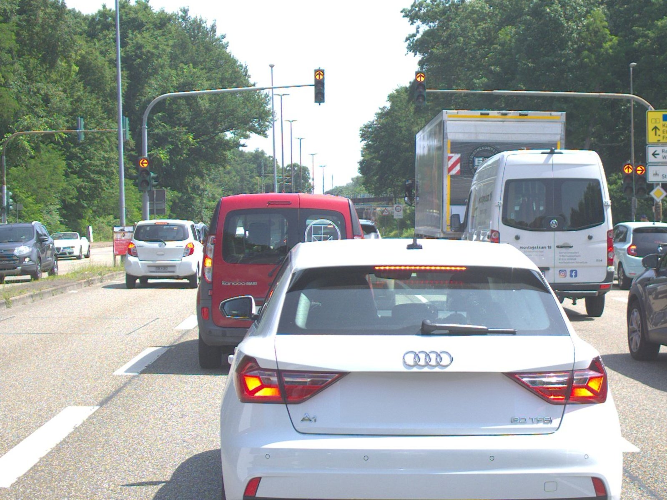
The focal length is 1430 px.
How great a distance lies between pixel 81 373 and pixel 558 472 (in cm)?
903

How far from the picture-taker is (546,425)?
5755 mm

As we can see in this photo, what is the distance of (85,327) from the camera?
65.3 feet

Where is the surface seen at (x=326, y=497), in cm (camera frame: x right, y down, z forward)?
(-3, 97, 565)

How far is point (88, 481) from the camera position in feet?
27.2

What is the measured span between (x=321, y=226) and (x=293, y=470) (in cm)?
832

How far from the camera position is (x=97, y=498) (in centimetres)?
787

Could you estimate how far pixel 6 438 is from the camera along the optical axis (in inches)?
388

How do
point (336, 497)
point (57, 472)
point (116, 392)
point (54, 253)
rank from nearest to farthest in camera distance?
point (336, 497), point (57, 472), point (116, 392), point (54, 253)

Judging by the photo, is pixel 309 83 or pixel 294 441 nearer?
pixel 294 441

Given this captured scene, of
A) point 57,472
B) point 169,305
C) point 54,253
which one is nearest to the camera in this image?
point 57,472

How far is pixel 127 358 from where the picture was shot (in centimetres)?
1556

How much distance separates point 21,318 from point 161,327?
105 inches

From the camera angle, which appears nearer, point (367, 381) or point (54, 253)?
point (367, 381)

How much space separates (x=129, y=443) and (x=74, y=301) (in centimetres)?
1599

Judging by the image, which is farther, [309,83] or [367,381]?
[309,83]

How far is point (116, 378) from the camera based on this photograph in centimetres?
1355

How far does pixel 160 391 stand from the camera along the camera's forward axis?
12.6 m

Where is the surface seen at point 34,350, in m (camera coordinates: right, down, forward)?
(-3.45, 1.15, 16.50)

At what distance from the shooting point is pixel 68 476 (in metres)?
8.44

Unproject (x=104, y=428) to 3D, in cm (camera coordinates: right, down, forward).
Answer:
(-164, 128, 1027)

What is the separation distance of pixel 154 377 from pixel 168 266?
58.8 feet

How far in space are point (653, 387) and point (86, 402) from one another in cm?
522
